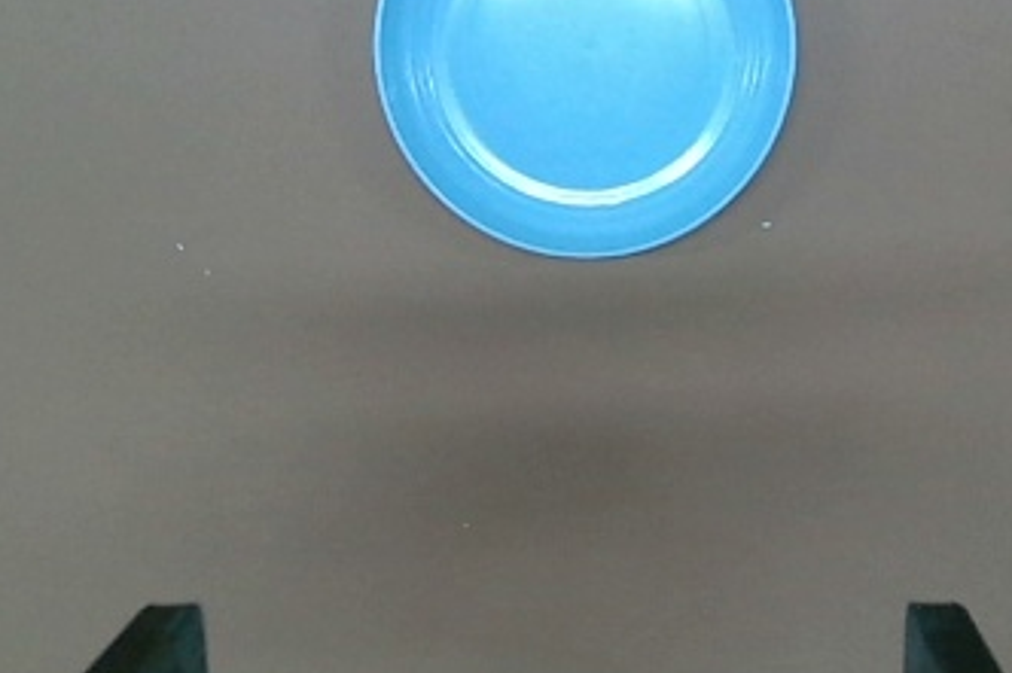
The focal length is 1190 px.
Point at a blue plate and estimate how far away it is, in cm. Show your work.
Position in the image: (586, 10)
Endpoints: (376, 47), (794, 47)
Apparent span = 794 - 376 = 418 px
True span ≈ 19.6 cm
Depth = focal length · true span / apparent span = 1190 · 19.6 / 418 = 55.8 cm
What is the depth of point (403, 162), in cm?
58.4
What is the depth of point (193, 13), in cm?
57.4
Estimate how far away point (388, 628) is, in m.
0.615
